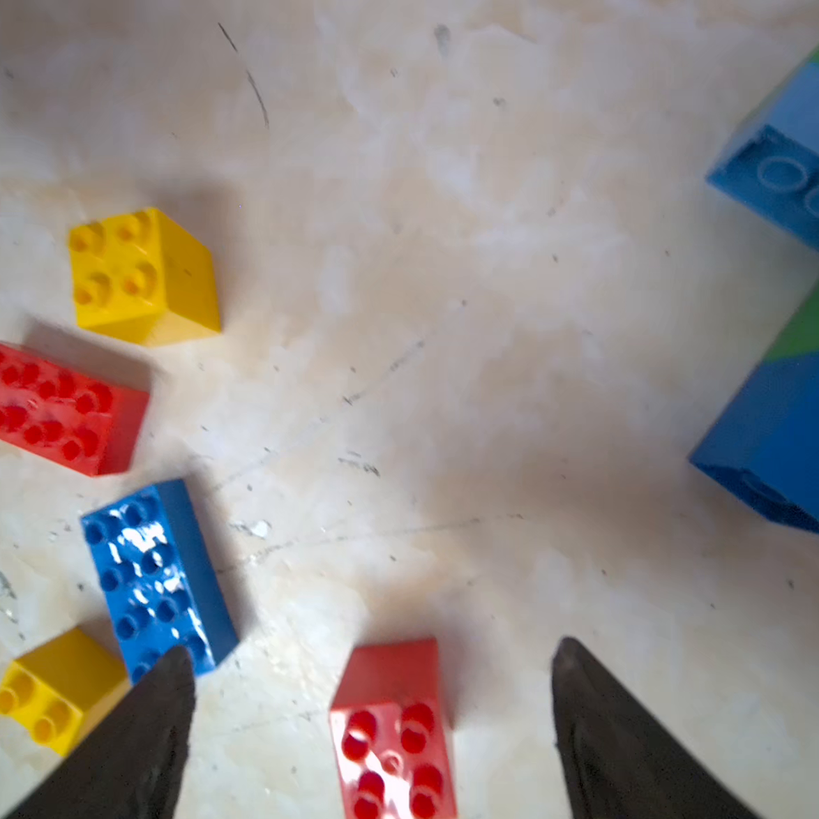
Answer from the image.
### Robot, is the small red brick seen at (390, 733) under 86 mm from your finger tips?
yes

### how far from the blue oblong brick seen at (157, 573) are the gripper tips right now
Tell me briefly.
That's about 96 mm.

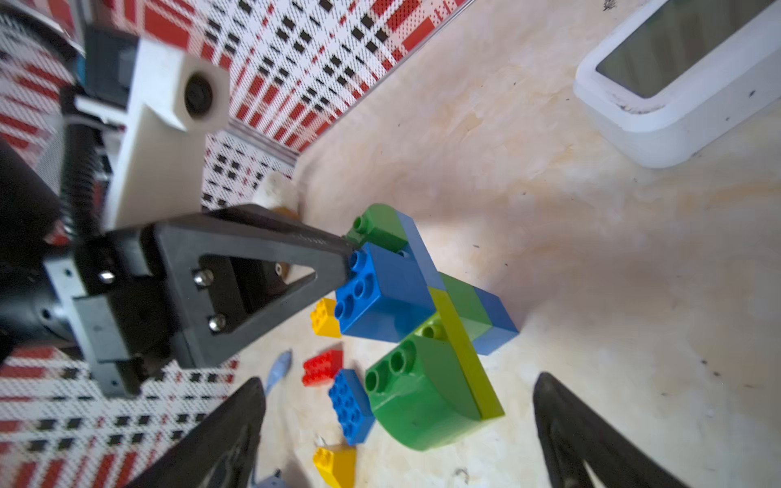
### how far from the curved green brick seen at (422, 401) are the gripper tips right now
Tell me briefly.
That's about 15 mm.

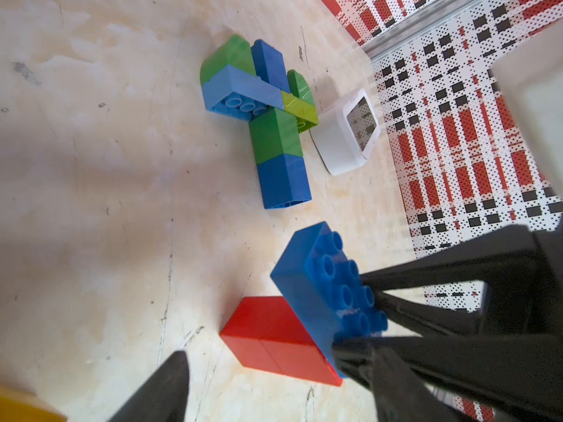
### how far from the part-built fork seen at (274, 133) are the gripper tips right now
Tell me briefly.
That's about 177 mm.

